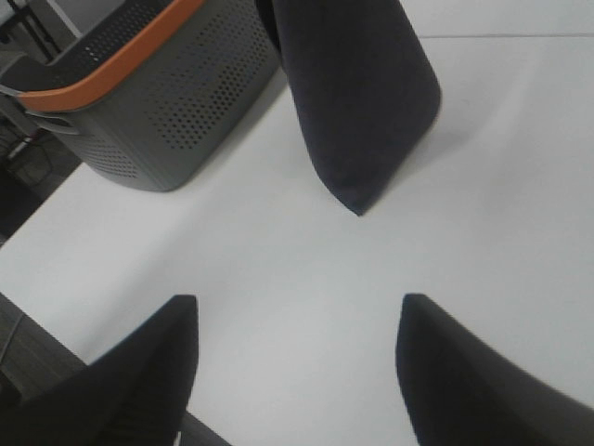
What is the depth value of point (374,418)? 319 millimetres.
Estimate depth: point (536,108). 440 millimetres.
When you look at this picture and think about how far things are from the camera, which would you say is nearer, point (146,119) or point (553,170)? Point (553,170).
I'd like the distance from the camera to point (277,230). 474 millimetres.
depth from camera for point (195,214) 544 millimetres.
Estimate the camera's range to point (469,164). 425 millimetres.
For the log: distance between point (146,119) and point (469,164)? 333 millimetres.
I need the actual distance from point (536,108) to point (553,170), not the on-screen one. 81 millimetres.
